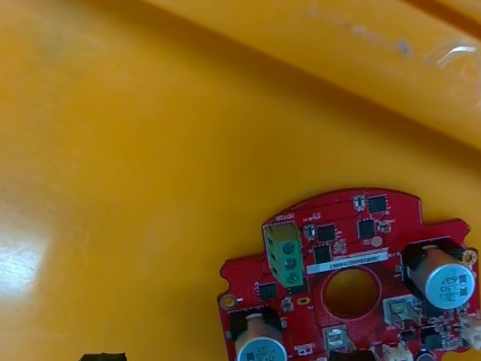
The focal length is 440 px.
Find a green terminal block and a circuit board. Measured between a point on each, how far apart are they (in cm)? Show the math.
Green terminal block: at (284, 249), depth ≈ 13.4 cm
Circuit board: at (371, 247), depth ≈ 15.0 cm
Difference in the image plane ≈ 3.1 cm
Depth difference = 15.0 − 13.4 = 1.6 cm
Straight-line distance = √(difference in the image plane² + depth difference²) = √(3.1² + 1.6²) = 3.5 cm
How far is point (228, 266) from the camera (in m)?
0.150
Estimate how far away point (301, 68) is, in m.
0.132
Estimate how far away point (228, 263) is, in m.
0.150
